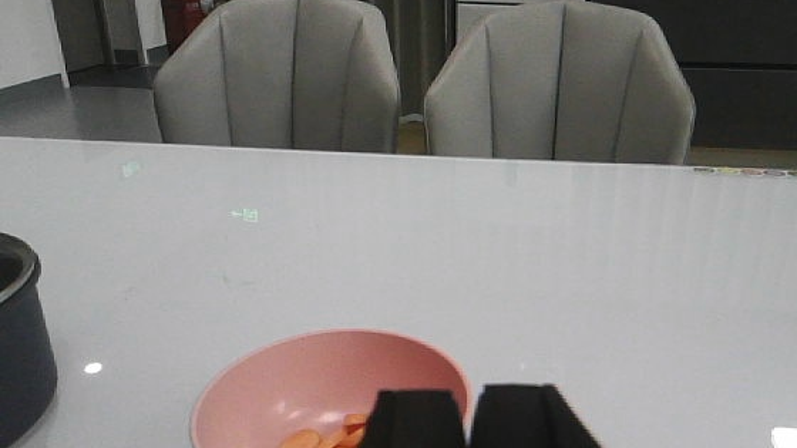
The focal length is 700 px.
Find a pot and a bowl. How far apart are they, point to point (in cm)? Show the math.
Pot: at (26, 357), depth ≈ 39.3 cm
Bowl: at (305, 380), depth ≈ 38.8 cm
Difference across the image ≈ 15.6 cm
Depth difference = 39.3 - 38.8 = 0.5 cm
Distance = √(difference across the image² + depth difference²) = √(15.6² + 0.5²) = 15.6 cm
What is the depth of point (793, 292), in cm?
56.7
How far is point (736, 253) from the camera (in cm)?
63.2
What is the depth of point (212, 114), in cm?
129.5
